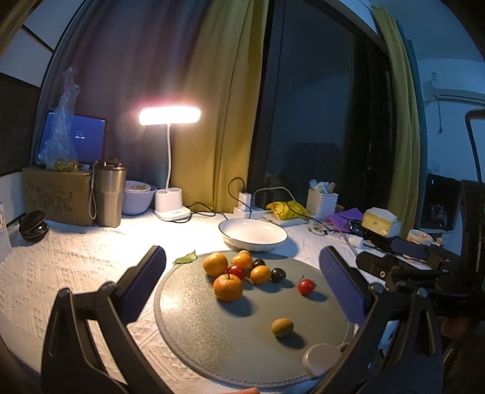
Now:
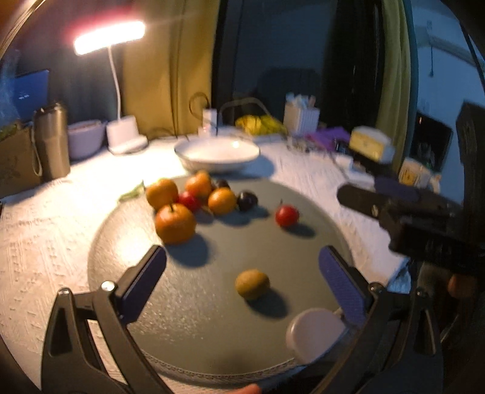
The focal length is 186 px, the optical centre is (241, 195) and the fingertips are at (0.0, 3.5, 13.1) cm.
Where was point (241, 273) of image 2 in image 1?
[275, 320]
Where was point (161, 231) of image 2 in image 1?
[220, 291]
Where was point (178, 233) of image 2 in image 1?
[233, 294]
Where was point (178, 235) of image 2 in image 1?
[233, 295]
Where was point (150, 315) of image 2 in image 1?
[207, 343]
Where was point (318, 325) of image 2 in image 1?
[325, 353]
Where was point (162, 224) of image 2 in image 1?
[220, 286]
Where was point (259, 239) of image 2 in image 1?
[286, 301]
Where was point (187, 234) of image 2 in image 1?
[238, 295]
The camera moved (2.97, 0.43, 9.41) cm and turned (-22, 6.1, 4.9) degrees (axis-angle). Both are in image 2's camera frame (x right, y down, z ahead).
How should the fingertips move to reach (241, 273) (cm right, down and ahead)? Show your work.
Same point in image 1: (275, 320)
Lens distortion: too large to triangulate
Estimated depth ≈ 14.3 cm
Right of the camera ≈ 0.0 cm
Down from the camera ≈ 6.4 cm
Offset = (right, down, depth) − fingertips = (0.0, 6.4, 14.3) − (0.0, 3.5, 13.1) = (0.0, 2.9, 1.2) cm
Between the fingers? no
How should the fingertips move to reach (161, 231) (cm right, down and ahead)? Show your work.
Same point in image 1: (220, 291)
Lens distortion: too large to triangulate
Estimated depth ≈ 16.7 cm
Right of the camera ≈ -7.8 cm
Down from the camera ≈ 3.5 cm
Offset = (right, down, depth) − fingertips = (-7.8, 3.5, 16.7) − (0.0, 3.5, 13.1) = (-7.8, 0.0, 3.6) cm
Between the fingers? no
